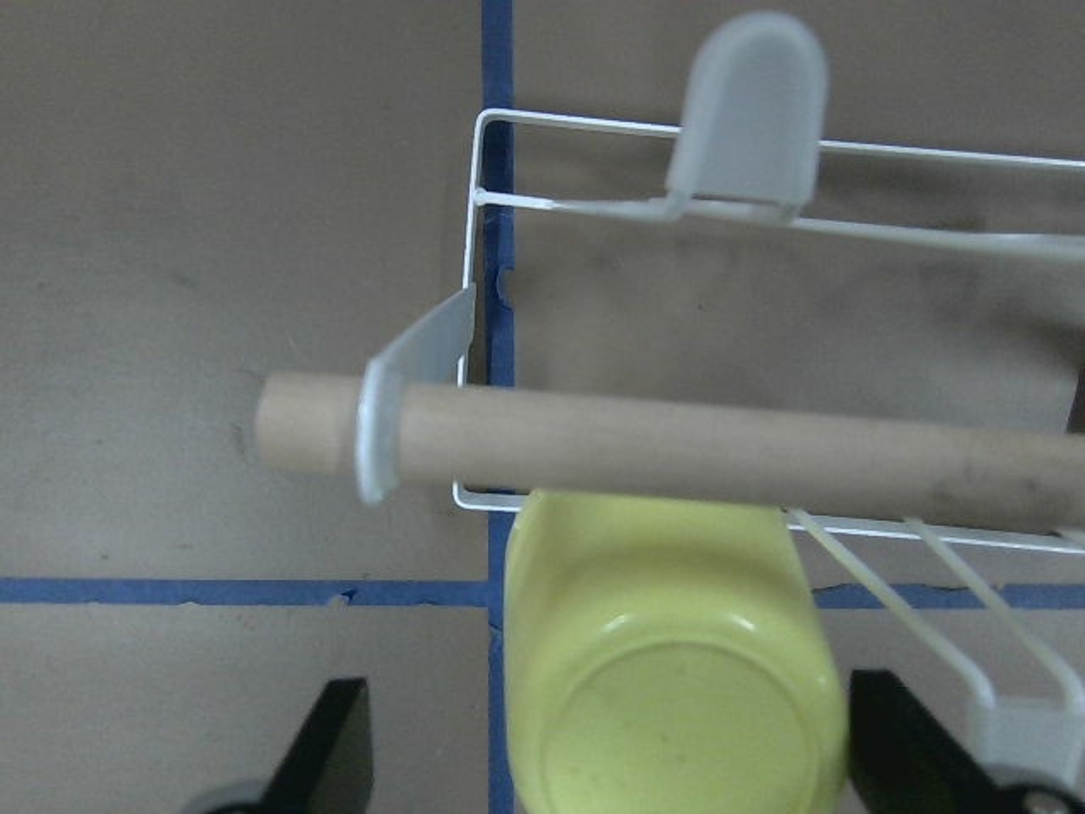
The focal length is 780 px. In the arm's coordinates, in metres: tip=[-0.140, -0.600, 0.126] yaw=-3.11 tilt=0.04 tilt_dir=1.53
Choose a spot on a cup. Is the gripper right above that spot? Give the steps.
Cup: pixel (678, 677)
Spot straight below the gripper: (605, 696)
Offset right in the image ≈ 0.010 m
Offset up in the image ≈ 0.020 m
Image right, in the arm's axes = (cos(yaw), sin(yaw)) = (cos(-3.11), sin(-3.11)) = (-1.000, -0.032)
Image up, in the arm's axes = (-sin(yaw), cos(yaw)) = (0.032, -1.000)
Move = offset right × image right + offset up × image up = 0.010 × (-1.000, -0.032) + 0.020 × (0.032, -1.000) = (-0.009, -0.020) m
Goal = tip + move = (-0.140, -0.600) + (-0.009, -0.020) = (-0.149, -0.620) m
Length of the move = √((-0.009)² + (-0.020)²) = 0.022 m
Lined up (within 0.02 m)? 0.022 ≥ 0.02, so no
